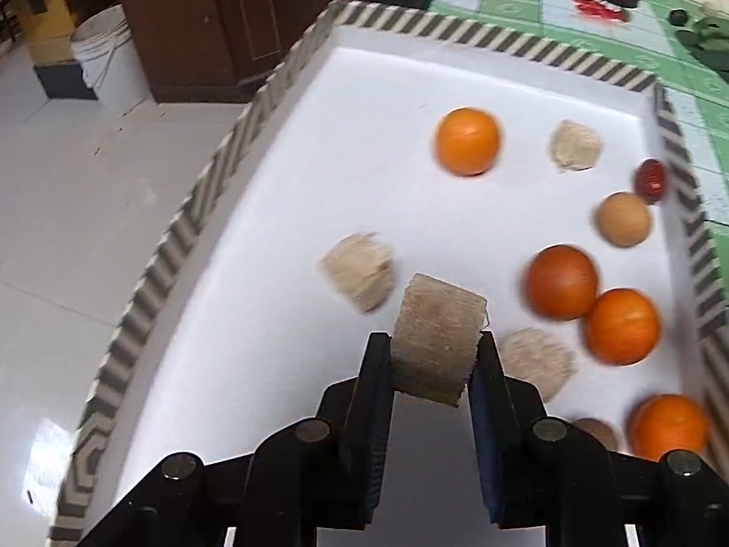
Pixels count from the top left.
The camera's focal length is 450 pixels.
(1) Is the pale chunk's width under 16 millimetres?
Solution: No
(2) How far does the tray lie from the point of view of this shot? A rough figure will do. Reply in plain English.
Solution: From where the picture was taken, the tray is about 265 millimetres away.
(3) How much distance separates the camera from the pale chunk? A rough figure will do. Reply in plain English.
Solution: The estimated depth of the pale chunk from the camera is 227 millimetres.
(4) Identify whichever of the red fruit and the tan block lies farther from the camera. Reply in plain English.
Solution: Depth comparison of the red fruit and the tan block: the farther is the red fruit.
